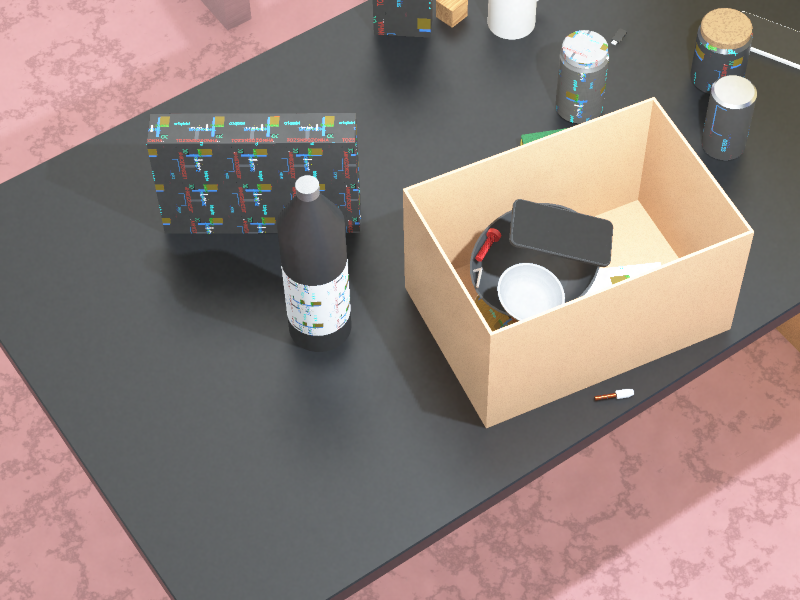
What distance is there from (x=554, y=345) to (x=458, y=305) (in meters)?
0.134

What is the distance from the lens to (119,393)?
2372mm

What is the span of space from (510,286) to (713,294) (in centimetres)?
27.6

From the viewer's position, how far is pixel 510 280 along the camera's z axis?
2.285m

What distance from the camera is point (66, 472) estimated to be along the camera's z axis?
10.708 ft

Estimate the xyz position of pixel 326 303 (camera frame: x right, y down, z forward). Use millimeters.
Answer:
(-98, 5, 2318)

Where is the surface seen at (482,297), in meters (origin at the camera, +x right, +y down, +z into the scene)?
(0.110, -0.003, 2.317)

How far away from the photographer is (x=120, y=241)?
2.526 metres

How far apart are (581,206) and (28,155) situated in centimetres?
162.7

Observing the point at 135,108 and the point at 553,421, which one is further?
the point at 135,108

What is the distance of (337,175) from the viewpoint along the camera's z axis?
2.422 m

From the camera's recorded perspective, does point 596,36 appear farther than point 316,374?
Yes

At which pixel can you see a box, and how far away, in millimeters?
(250, 167), 2409 millimeters

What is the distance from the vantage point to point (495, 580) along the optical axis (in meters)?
3.120

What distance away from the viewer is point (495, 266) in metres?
2.378

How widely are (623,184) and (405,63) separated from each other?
0.434 metres

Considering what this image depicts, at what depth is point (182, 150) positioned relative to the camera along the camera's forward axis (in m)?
2.381

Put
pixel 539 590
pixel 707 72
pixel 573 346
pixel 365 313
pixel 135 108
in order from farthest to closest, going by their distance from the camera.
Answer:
pixel 135 108, pixel 539 590, pixel 707 72, pixel 365 313, pixel 573 346

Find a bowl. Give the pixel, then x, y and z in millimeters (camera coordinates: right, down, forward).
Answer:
(529, 290), at (171, -13, 2294)
